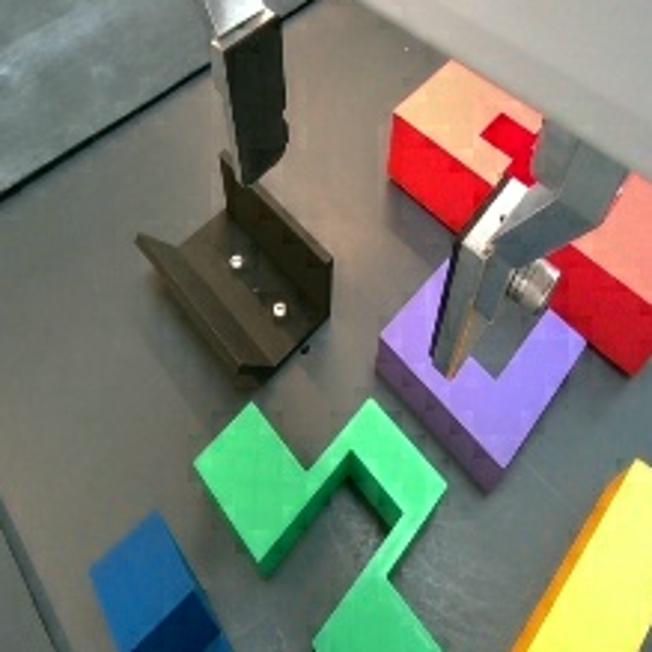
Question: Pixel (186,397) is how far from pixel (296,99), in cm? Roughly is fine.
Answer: I'd say 27 cm.

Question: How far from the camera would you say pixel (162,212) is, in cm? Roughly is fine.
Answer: It's 40 cm away.

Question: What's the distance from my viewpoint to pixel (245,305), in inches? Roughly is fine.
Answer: Close to 14 in.

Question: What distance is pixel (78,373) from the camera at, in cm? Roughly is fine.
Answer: Depth: 33 cm.

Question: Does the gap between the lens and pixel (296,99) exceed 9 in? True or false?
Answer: True

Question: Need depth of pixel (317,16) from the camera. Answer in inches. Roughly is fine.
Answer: 21 in or so.

